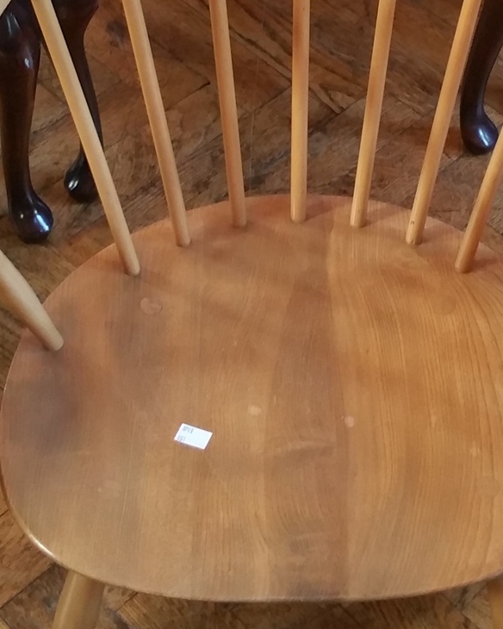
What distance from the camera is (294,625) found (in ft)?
3.46

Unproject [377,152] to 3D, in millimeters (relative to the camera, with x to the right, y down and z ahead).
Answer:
(177, -228, 1352)

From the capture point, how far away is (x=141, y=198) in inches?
52.6

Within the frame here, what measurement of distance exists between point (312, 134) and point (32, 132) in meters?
0.40

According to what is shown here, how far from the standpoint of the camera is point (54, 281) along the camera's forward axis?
49.8 inches

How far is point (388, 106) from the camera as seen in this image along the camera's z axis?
4.58 ft

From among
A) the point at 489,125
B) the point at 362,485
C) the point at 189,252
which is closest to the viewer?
the point at 362,485

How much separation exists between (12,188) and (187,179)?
0.24m

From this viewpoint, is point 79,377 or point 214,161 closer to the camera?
point 79,377

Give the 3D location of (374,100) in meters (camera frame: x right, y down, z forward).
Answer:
(0.10, -0.17, 0.78)

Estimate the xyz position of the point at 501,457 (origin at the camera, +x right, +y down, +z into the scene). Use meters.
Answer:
(0.19, 0.11, 0.72)

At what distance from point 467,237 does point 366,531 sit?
263 millimetres

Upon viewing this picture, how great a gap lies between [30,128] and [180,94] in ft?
0.77

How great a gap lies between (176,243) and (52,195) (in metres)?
0.53

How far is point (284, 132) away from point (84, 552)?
824 mm

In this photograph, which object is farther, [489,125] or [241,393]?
[489,125]

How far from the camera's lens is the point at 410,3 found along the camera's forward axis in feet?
4.90

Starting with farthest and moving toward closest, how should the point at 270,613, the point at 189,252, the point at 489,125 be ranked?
the point at 489,125 → the point at 270,613 → the point at 189,252

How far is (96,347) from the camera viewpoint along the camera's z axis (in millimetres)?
791

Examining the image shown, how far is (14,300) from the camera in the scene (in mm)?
726

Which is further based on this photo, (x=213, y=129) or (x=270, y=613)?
(x=213, y=129)

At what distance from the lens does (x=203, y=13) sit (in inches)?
58.9

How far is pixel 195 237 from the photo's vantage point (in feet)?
2.83
